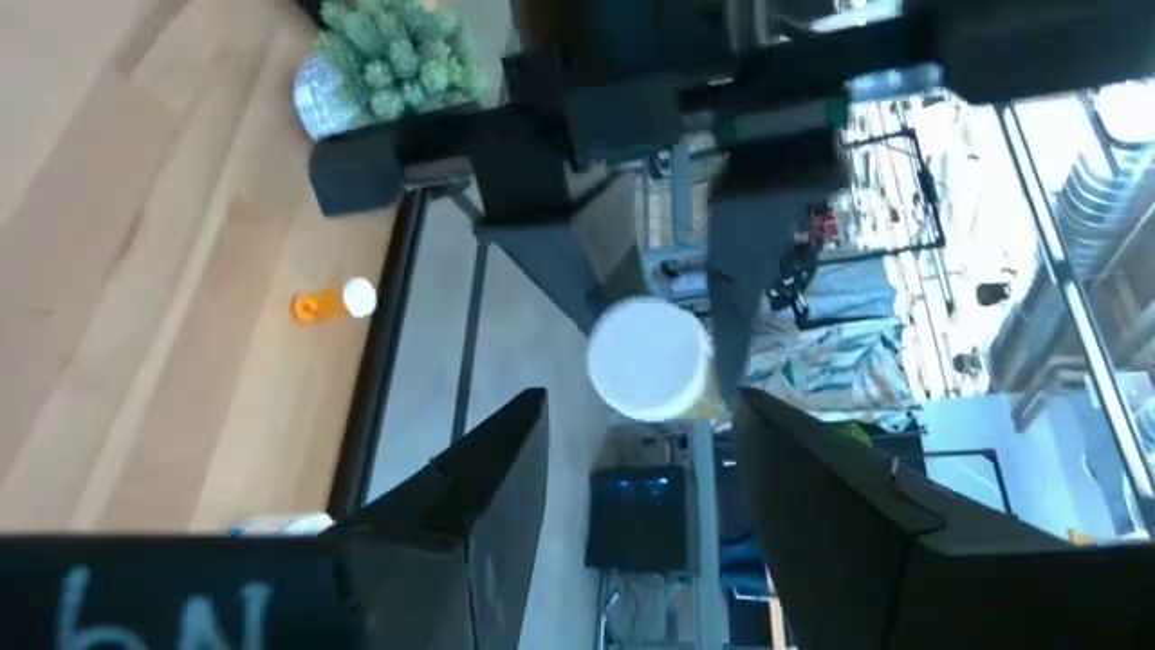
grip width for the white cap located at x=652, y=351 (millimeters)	29
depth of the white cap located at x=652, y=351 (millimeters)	135
